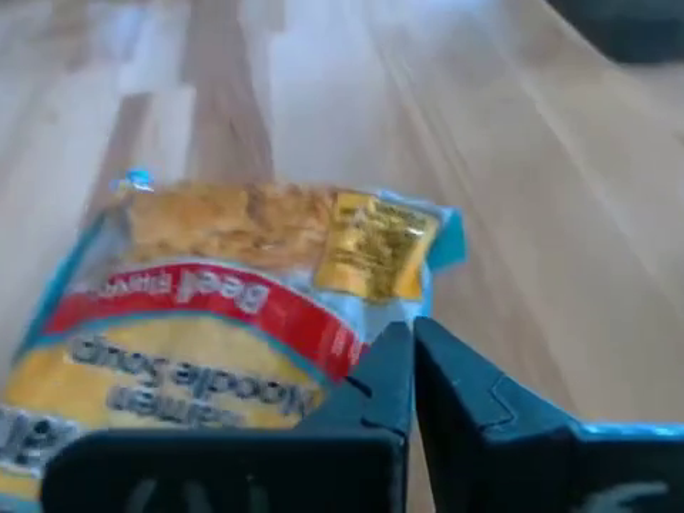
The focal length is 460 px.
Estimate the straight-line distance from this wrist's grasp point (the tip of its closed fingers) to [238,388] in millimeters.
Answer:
48

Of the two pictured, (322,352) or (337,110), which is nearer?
(322,352)

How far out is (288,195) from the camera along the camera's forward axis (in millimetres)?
154

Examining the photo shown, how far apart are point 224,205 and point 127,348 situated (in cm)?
5.2

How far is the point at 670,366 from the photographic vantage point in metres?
0.140

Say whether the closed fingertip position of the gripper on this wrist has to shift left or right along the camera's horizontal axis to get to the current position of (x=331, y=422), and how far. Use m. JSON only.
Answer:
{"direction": "left", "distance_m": 0.018}

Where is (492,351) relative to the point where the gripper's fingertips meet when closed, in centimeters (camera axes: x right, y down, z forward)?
(3.3, 1.3, 4.3)

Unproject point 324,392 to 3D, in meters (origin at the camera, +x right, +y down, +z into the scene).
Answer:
(-0.004, 0.035, 0.120)

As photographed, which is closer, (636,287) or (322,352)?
(322,352)

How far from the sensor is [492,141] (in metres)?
0.218

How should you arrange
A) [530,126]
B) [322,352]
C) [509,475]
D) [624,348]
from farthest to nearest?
[530,126] > [624,348] > [322,352] > [509,475]

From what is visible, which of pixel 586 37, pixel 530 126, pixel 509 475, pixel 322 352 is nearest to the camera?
pixel 509 475

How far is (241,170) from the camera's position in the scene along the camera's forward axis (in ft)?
0.737

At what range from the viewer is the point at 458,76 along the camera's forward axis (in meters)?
0.256

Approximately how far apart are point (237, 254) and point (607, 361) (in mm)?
122

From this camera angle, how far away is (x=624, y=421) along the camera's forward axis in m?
0.132

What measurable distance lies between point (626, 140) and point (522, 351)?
0.127 m

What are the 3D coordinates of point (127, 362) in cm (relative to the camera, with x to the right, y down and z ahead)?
(-5.8, 2.9, 12.8)

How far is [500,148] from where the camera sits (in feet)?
0.703

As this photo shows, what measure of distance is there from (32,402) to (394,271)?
0.103 meters

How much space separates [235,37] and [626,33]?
244 millimetres

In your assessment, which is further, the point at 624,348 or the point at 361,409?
the point at 624,348

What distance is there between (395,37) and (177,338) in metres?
0.240

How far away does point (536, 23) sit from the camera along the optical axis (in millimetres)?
284

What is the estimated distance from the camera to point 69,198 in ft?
0.736

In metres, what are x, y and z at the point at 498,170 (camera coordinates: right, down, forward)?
(0.070, -0.039, 0.205)

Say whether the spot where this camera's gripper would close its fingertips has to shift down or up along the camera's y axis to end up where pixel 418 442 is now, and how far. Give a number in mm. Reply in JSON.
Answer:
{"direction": "down", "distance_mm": 36}
